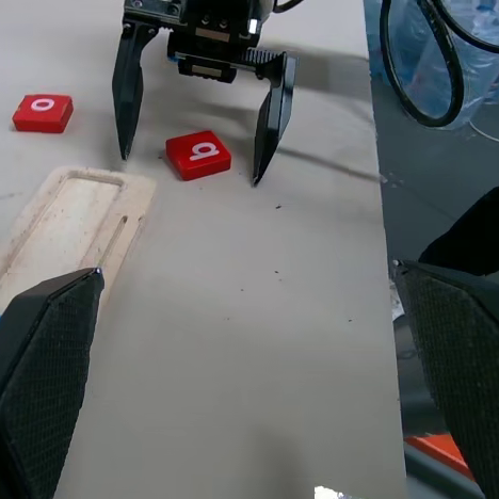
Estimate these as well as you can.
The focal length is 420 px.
**Question:** Suppose the planner mirrors the frame horizontally. Which side, right or left, holds the long pale wooden tray near (x=85, y=215)? Format: JSON
**Answer:** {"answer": "right"}

**Question:** To set a cup down right next to the long pale wooden tray near (x=85, y=215), which side of the image should it go on, left or right? Format: JSON
**Answer:** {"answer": "left"}

